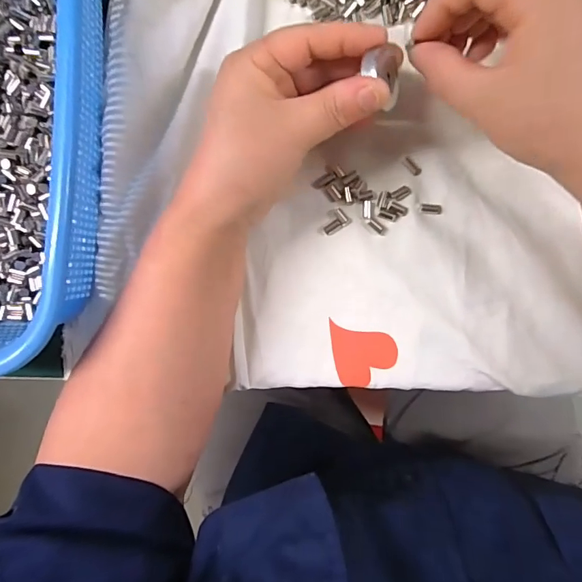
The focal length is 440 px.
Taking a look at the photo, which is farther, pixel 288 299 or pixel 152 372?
pixel 288 299

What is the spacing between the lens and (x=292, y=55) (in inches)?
8.52

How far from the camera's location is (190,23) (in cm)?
25.7

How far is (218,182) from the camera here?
0.221m

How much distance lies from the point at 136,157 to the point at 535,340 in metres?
0.274

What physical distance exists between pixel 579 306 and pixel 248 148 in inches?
8.86

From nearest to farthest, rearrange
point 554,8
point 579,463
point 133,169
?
point 554,8 → point 133,169 → point 579,463

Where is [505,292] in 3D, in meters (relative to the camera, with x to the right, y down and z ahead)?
(0.136, 0.001, 0.279)

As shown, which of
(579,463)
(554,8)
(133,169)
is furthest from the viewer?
(579,463)

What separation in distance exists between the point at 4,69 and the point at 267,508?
0.298 m

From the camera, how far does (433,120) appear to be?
10.73 inches

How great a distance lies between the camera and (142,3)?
0.238 m

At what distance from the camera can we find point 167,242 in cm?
22.8

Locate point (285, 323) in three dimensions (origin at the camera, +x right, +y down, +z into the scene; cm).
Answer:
(-0.4, 2.1, 29.1)

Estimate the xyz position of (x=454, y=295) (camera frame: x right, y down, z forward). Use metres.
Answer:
(0.104, 0.003, 0.281)

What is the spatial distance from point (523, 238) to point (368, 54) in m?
0.148

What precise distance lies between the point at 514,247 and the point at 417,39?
0.136m

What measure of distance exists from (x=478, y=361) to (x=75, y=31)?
0.948 ft

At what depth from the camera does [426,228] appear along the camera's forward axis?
28.0cm

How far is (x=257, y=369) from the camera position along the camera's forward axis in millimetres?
295

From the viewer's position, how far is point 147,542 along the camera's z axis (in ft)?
0.734

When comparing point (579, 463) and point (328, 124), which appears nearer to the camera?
point (328, 124)
